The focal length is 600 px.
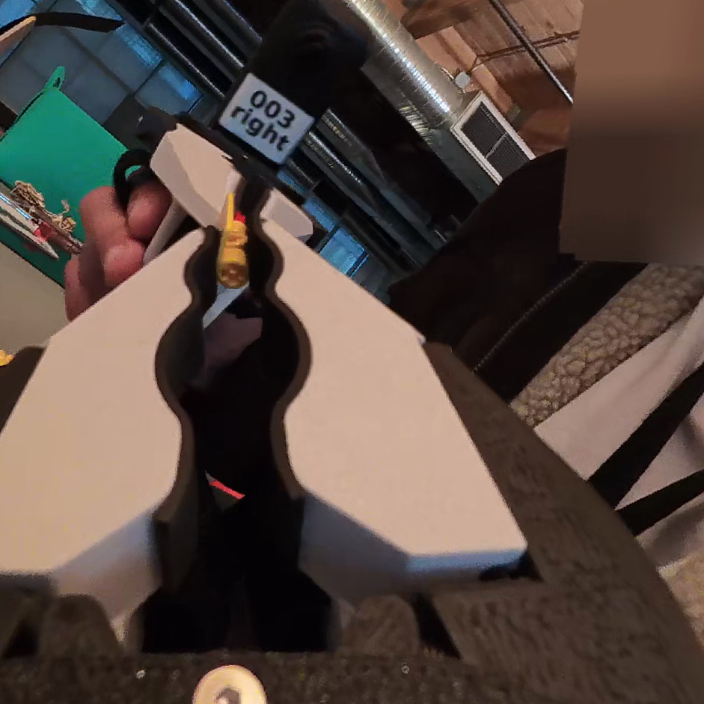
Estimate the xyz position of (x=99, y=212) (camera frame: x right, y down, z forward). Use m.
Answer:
(-0.097, -0.054, 0.211)

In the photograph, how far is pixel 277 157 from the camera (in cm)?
29.6

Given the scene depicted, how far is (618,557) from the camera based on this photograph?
2.94 inches

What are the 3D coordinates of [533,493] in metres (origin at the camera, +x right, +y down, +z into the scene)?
(0.020, 0.016, 0.080)

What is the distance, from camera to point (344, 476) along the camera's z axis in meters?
0.08

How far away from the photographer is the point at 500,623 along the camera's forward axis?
0.218 ft

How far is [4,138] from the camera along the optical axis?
127.8 cm

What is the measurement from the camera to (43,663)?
0.169ft

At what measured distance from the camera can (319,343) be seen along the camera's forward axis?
97 millimetres

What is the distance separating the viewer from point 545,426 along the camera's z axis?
13.83 inches

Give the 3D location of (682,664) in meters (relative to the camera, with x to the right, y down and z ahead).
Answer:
(0.029, 0.028, 0.067)

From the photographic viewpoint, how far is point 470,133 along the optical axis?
160.30 inches
